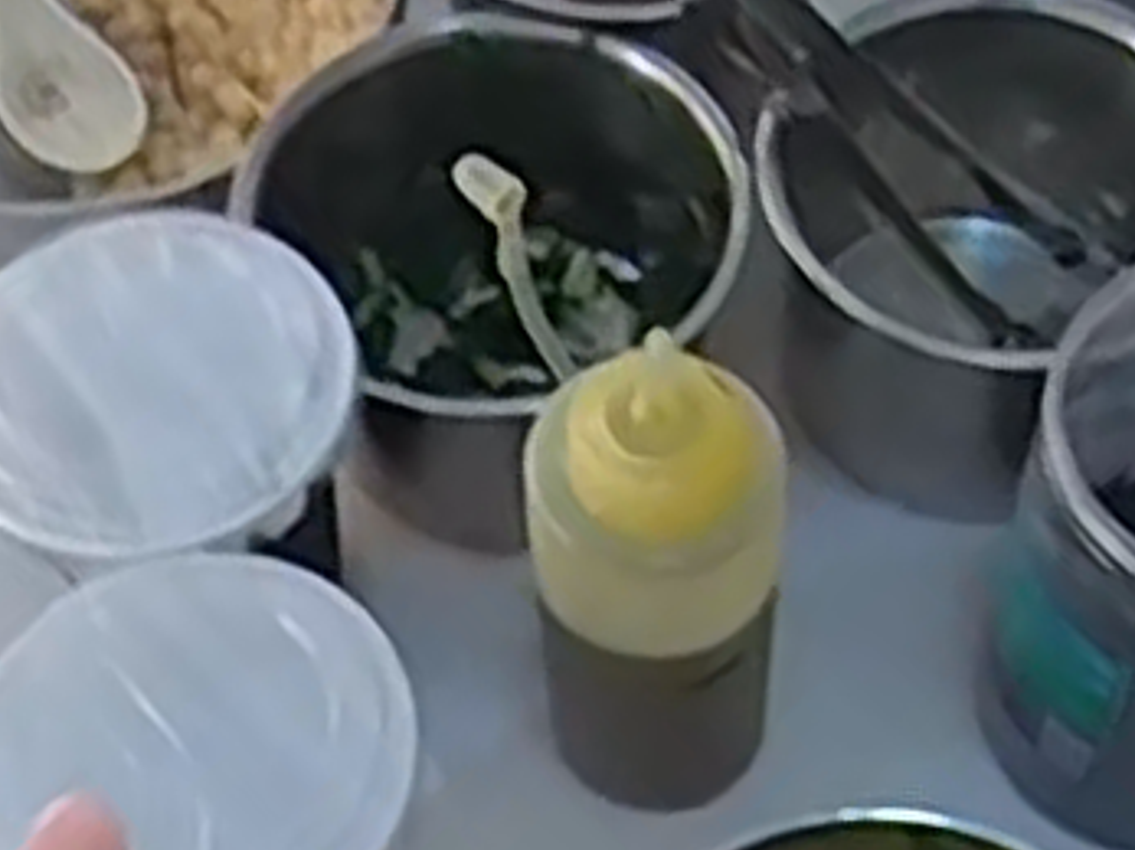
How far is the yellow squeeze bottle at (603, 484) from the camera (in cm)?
51.8
